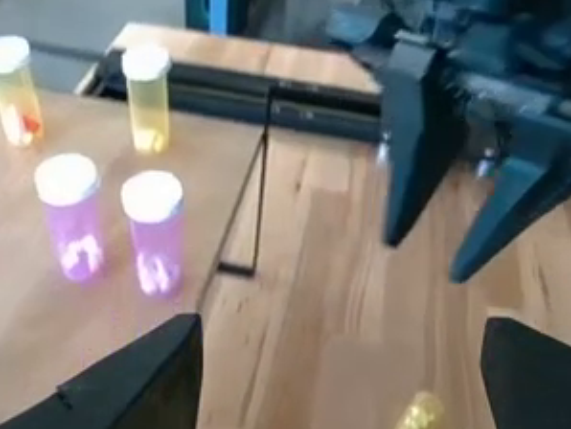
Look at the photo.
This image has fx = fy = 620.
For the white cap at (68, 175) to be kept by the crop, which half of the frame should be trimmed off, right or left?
Right

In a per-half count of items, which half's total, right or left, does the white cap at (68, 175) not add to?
Right

